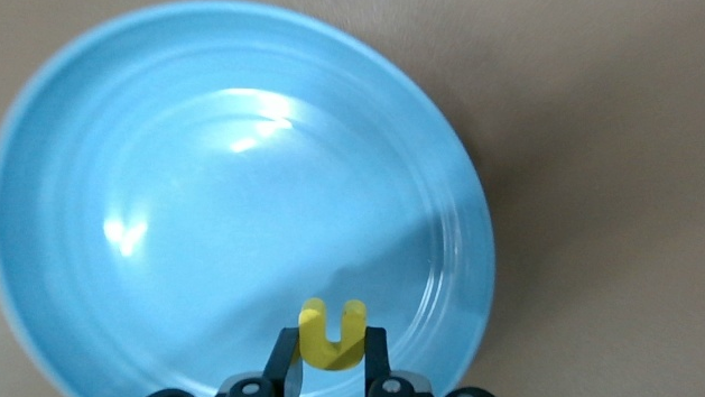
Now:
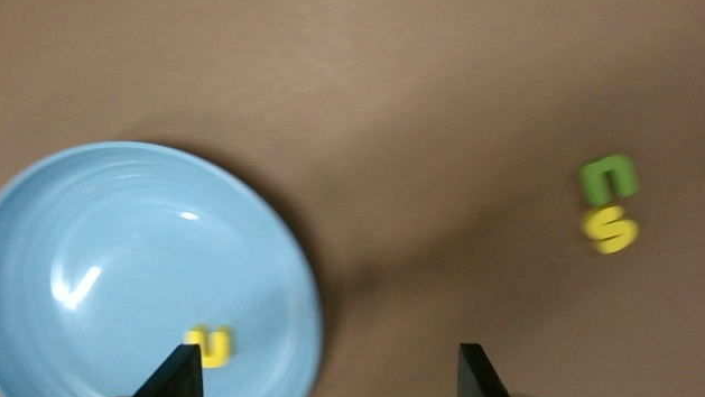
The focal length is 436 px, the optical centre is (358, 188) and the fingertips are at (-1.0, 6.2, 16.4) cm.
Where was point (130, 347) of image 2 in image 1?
[212, 309]
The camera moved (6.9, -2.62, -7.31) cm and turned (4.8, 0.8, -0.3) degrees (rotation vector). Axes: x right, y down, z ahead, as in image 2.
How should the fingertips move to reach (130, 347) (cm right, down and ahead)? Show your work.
Match in image 1: (212, 309)
Lens distortion: small
Without the rotation = (212, 309) rotated by (-4.8, -0.8, 0.3) degrees = (200, 349)
Parallax in x = 200 - 130 = 70 px
Pixels from centre = 200 - 358 = -158 px
Depth = (focal length * move right - pixels from centre * move ahead) / parallax = (436 * 6.9 - (-158) * (-7.31)) / 70 = (3008.4 - 1154.98) / 70 = 1853.42 / 70 = 26.5 cm
Right of the camera ≈ -14.0 cm
Down from the camera ≈ 9.8 cm
From the fingertips = (right, down, depth) - fingertips = (-14.0, 9.8, 26.5) - (-1.0, 6.2, 16.4) = (-13.0, 3.6, 10.1) cm
Between the fingers? no
